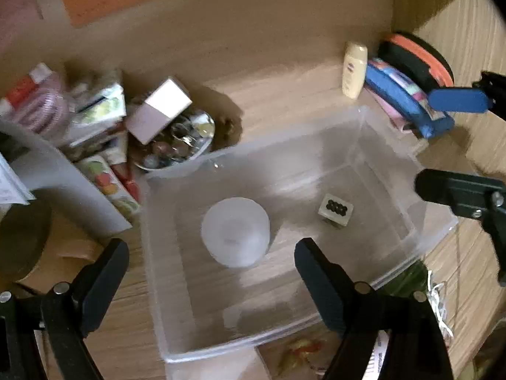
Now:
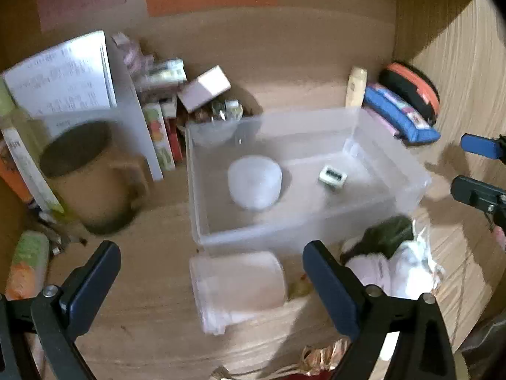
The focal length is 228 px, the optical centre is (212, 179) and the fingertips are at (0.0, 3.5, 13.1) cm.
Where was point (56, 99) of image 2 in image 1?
out of view
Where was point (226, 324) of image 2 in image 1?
out of view
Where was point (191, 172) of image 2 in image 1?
[148, 254]
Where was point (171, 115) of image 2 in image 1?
[120, 161]
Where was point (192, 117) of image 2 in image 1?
[150, 150]
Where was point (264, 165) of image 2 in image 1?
[245, 212]
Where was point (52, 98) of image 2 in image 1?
out of view
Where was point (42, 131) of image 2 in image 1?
out of view
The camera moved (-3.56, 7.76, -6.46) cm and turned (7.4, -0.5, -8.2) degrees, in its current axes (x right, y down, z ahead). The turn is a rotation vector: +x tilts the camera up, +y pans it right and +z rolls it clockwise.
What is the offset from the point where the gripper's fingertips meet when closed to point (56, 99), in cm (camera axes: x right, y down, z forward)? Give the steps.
In image 1: out of view, so can't triangulate
Depth ≈ 17.8 cm
Right of the camera ≈ -15.5 cm
Down from the camera ≈ -7.9 cm
Offset = (right, down, depth) - fingertips = (-15.5, -7.9, 17.8) - (0.0, 3.5, 13.1) = (-15.5, -11.4, 4.7) cm
Between the fingers? no
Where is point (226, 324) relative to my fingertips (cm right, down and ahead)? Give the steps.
In image 1: out of view, so can't triangulate
Depth ≈ 14.0 cm
Right of the camera ≈ 1.0 cm
Down from the camera ≈ 10.5 cm
Offset = (right, down, depth) - fingertips = (1.0, 10.5, 14.0) - (0.0, 3.5, 13.1) = (1.0, 7.0, 0.9) cm
Between the fingers? no
